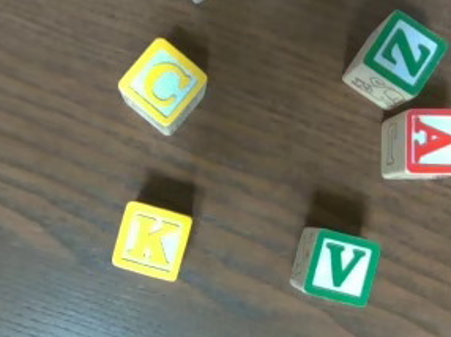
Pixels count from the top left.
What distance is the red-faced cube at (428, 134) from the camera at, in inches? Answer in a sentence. The camera is separated from the red-faced cube at (428, 134) by 9.0 inches.
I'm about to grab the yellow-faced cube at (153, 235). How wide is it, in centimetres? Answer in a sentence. The estimated width of the yellow-faced cube at (153, 235) is 3.0 centimetres.
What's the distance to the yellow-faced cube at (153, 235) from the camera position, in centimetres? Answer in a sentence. The estimated depth of the yellow-faced cube at (153, 235) from the camera is 22.7 centimetres.
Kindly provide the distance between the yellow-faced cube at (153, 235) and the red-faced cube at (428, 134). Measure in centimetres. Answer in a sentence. As the crow flies, the yellow-faced cube at (153, 235) to the red-faced cube at (428, 134) is 13.1 centimetres.
